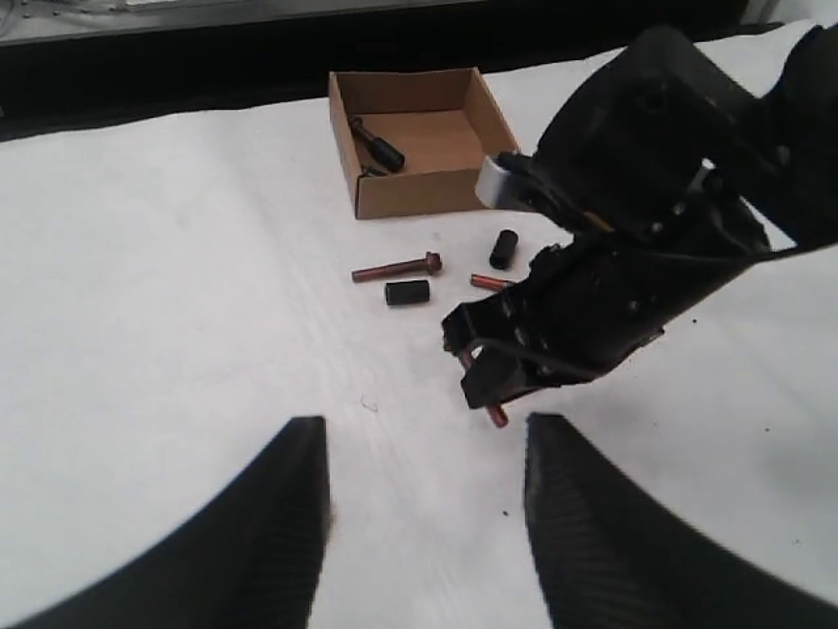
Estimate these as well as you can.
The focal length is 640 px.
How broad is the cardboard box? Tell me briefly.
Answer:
Maybe 15.9 centimeters.
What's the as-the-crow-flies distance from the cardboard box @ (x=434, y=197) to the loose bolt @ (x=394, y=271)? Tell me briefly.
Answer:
approx 8.4 centimeters
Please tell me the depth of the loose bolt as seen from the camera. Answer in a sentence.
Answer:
I'd estimate 51.5 centimeters.
